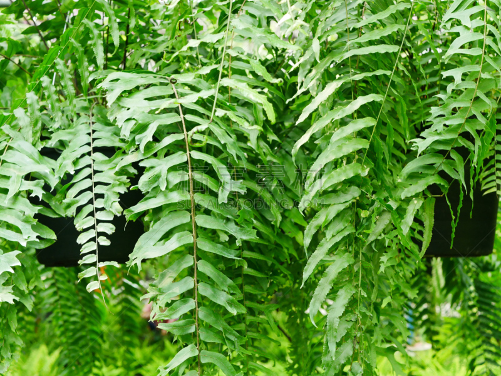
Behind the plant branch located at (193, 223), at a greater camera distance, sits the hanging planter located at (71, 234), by 16.5 centimeters.
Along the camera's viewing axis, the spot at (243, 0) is 78.3 centimeters out.
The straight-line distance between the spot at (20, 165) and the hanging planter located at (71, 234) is 15.0 centimeters.
